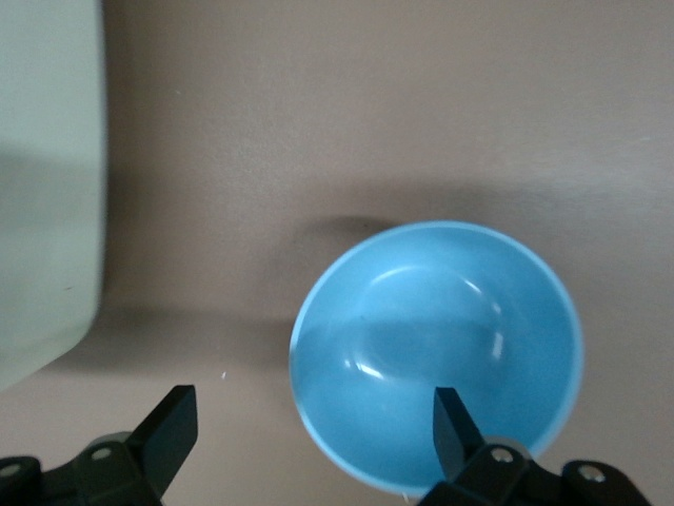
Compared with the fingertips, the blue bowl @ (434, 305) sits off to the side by 6.2 cm right.
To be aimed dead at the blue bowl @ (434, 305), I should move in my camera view up.
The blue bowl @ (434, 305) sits 22.5 cm from the camera.
